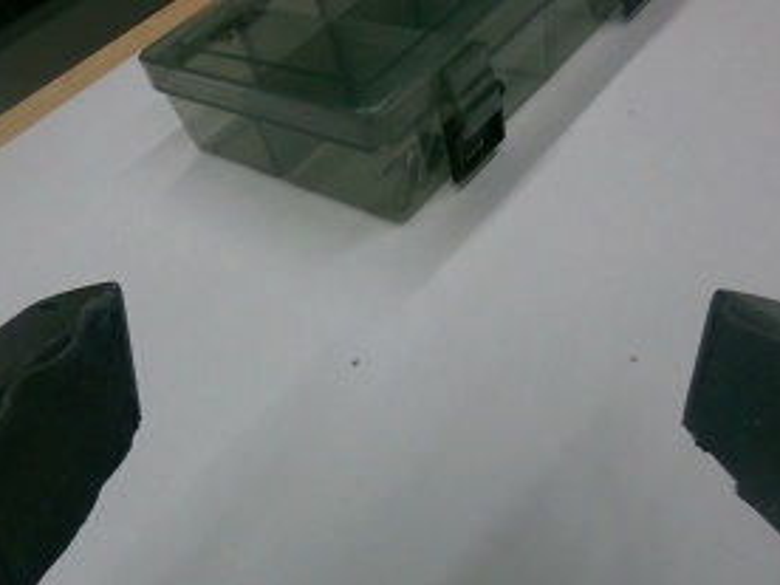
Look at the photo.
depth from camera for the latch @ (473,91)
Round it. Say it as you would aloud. twenty centimetres
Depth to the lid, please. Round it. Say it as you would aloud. twenty-three centimetres
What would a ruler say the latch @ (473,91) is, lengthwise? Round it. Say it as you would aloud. four centimetres
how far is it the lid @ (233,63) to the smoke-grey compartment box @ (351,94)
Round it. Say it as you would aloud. seven centimetres
